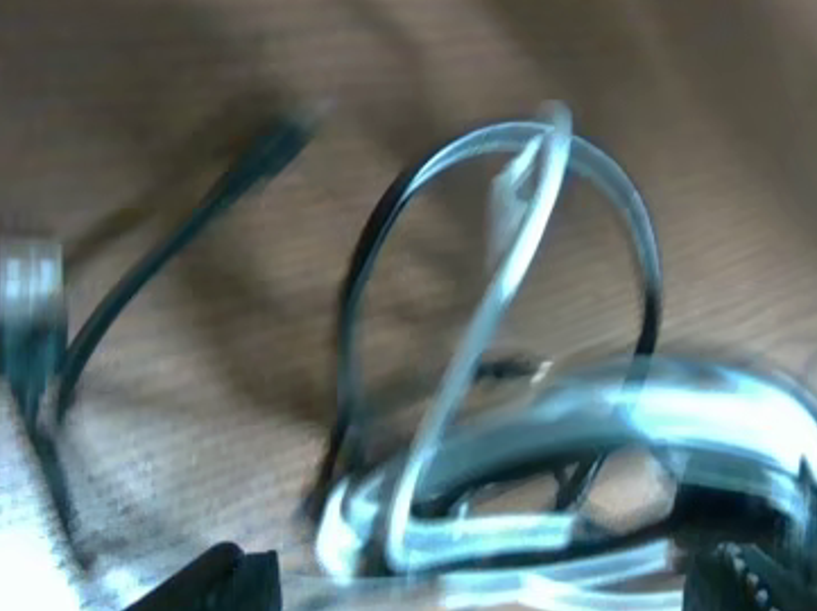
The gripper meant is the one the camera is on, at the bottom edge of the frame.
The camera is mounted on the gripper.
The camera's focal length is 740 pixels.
**The plug at (26, 308) is the target. How far do I shift sideways and vertically to align, in cm? Roughly is fine. Tell me briefly.**
Shift it 10 centimeters to the left and 1 centimeter up.

**Depth reading at the plug at (26, 308), in cm? Roughly is fine. Tell me briefly.**
The depth is 16 centimeters.

